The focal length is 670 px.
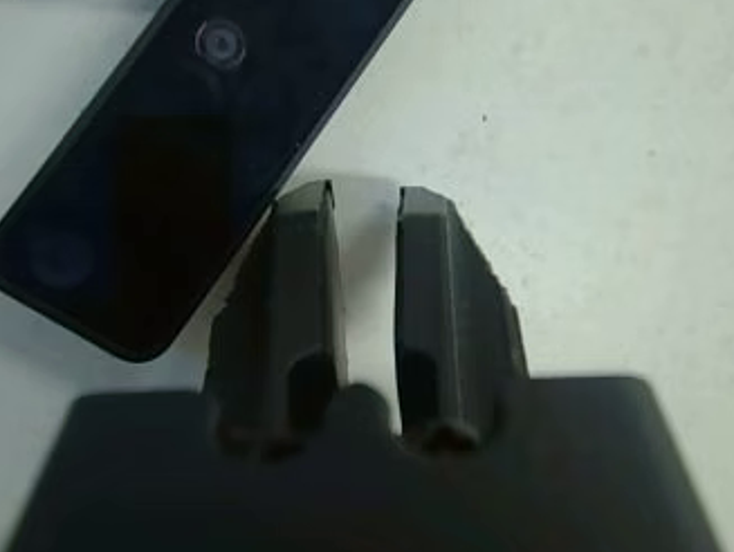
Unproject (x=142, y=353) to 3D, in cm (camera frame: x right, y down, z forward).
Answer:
(-3.1, 1.1, 9.3)

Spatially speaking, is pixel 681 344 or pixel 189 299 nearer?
pixel 189 299

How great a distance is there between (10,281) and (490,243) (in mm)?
78

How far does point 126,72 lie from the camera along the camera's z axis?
8.7 cm

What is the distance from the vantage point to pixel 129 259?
0.091m

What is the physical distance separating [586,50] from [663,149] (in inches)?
1.02

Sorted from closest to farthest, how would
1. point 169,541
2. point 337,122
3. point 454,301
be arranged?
1. point 169,541
2. point 454,301
3. point 337,122

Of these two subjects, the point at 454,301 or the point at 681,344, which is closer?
the point at 454,301

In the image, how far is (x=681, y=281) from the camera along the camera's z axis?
13.6cm

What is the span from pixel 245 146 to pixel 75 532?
0.056m

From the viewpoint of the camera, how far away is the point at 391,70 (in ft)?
0.369

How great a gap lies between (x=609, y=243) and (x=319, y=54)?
0.070 metres

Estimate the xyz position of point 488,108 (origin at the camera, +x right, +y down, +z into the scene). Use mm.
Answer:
(22, -30, 119)

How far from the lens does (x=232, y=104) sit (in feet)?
0.299

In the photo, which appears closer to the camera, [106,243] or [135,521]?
[135,521]

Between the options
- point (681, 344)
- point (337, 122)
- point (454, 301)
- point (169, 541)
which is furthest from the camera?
point (681, 344)

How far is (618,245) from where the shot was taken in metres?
0.131

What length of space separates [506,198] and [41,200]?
77 millimetres

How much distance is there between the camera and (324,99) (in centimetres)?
9.4

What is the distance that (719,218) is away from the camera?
136 mm

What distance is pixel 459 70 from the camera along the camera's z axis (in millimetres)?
116

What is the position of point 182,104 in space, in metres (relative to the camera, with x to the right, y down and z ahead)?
(-0.025, -0.023, 0.089)

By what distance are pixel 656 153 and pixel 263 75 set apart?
0.268 feet
